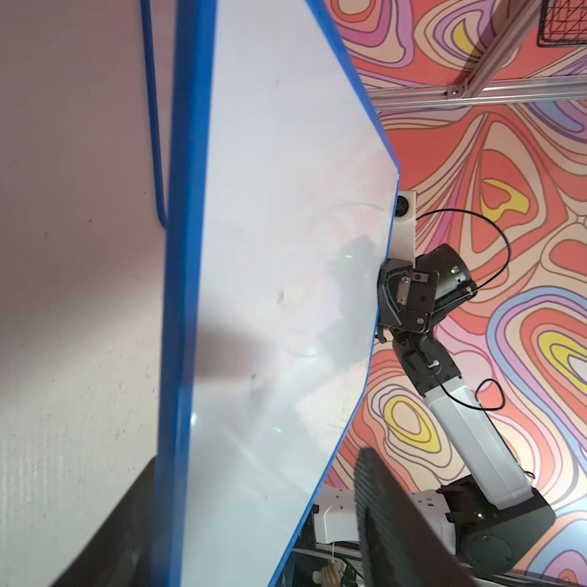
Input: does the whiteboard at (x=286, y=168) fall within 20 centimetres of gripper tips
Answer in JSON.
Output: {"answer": true}
